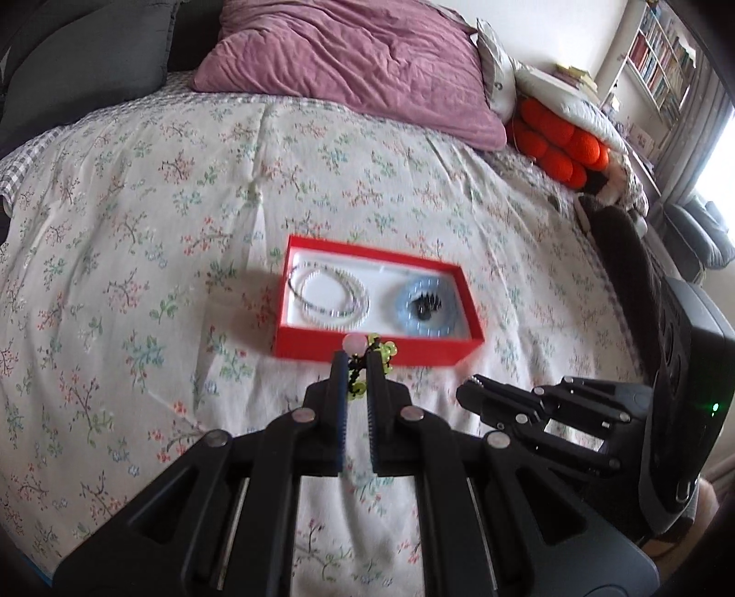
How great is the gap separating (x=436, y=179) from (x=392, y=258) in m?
0.246

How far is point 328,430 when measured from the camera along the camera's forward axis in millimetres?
74

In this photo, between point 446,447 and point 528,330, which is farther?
point 528,330

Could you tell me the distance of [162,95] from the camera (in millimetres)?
419

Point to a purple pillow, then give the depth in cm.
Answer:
(359, 64), 48.4 cm

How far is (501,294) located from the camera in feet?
1.151

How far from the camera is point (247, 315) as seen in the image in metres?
0.236

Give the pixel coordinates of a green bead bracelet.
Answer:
(381, 352)

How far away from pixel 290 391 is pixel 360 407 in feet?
0.198

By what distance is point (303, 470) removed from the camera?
0.066 meters

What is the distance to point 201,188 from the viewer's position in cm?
30.7

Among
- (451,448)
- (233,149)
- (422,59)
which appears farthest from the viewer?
(422,59)

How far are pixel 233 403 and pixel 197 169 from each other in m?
0.298

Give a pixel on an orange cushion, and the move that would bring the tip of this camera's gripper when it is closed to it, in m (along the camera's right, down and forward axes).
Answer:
[558, 147], offset (0.656, -0.492, 0.520)

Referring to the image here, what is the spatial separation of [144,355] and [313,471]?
0.204 metres

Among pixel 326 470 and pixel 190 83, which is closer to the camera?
pixel 326 470

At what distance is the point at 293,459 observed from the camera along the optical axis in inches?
2.43

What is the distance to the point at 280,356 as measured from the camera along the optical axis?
223mm

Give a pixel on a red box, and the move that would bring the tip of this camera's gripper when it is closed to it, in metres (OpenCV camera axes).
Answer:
[453, 301], offset (0.097, -0.023, 0.138)

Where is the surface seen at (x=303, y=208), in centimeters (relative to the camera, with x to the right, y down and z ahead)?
(-6.3, -9.8, 33.0)

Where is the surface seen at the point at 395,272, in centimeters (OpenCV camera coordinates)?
(3.9, -1.7, 27.5)
